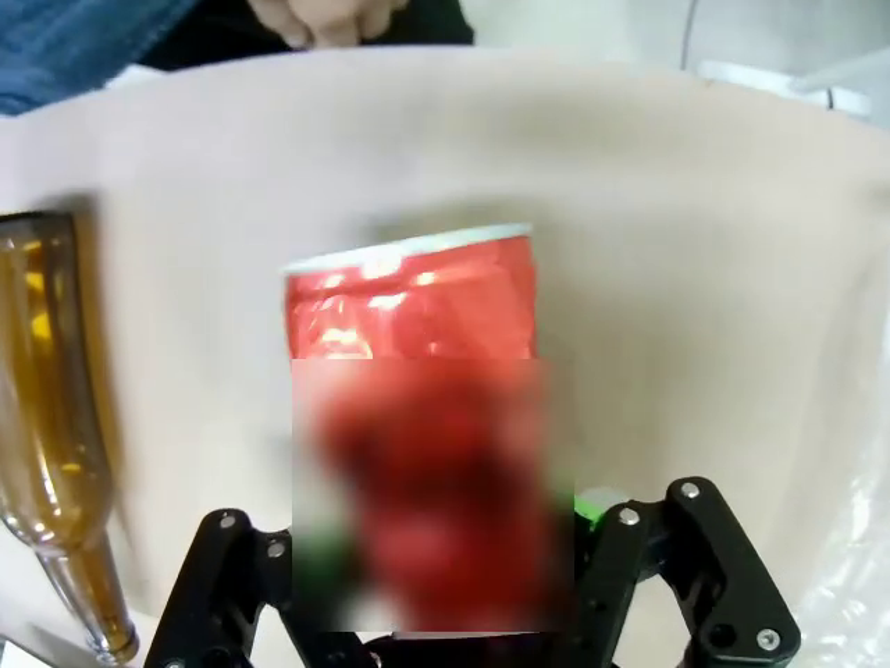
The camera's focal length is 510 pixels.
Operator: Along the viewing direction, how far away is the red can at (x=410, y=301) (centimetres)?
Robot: The depth is 10.6 centimetres.
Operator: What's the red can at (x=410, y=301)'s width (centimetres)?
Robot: Approximately 4.7 centimetres.
